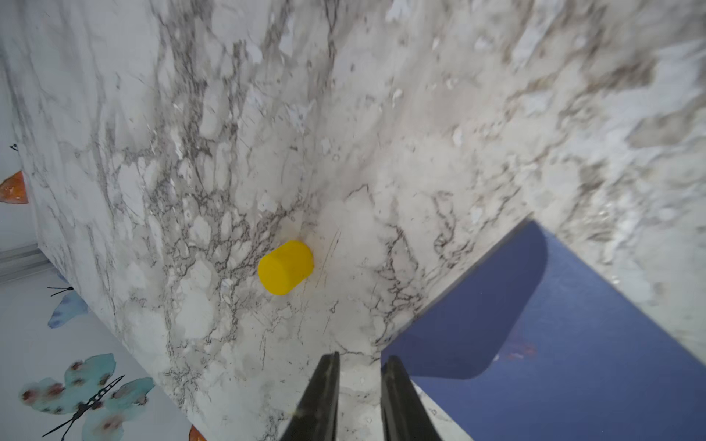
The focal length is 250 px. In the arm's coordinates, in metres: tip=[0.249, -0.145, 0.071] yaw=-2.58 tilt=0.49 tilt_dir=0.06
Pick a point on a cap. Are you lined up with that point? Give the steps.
Cap: at (285, 266)
Going straight down, the gripper lands at: (397, 294)
Offset right in the picture ≈ -0.061 m
Offset up in the picture ≈ 0.015 m
Picture right, in the arm's axes = (cos(yaw), sin(yaw)) = (cos(-2.58), sin(-2.58)) = (-0.846, -0.533)
Picture up, in the arm's axes = (-sin(yaw), cos(yaw)) = (0.533, -0.846)
Move = offset right · picture right + offset up · picture up = -0.061 · (-0.846, -0.533) + 0.015 · (0.533, -0.846) = (0.060, 0.020) m
New position = tip + move = (0.249, -0.145) + (0.060, 0.020) = (0.309, -0.125) m
Length of the move = √(0.060² + 0.020²) = 0.063 m
Lined up (within 0.02 m)? 0.063 ≥ 0.02, so no
